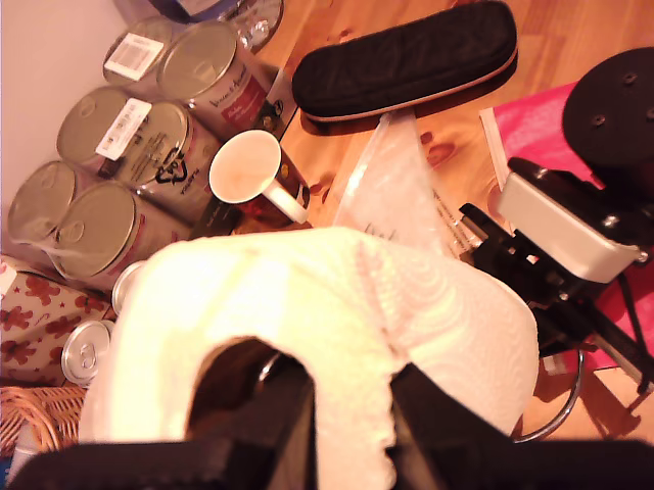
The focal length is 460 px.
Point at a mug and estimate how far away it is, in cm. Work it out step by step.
Pixel: (252, 176)
Edge pixels: (228, 141), (284, 224)
Span in the image = sqrt((284 - 228)^2 + (224 - 141)^2) = 100 px
Actual span: about 10.3 cm
Distance from the camera = focal length * actual span / span in the image = 460 * 10.3 / 100 = 47.4 cm
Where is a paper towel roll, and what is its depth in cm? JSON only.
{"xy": [298, 280], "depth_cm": 10.8}
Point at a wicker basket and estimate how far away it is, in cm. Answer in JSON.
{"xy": [51, 408], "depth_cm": 39.9}
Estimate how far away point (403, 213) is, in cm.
45.9
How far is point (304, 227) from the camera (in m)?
0.501
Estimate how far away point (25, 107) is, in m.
0.527
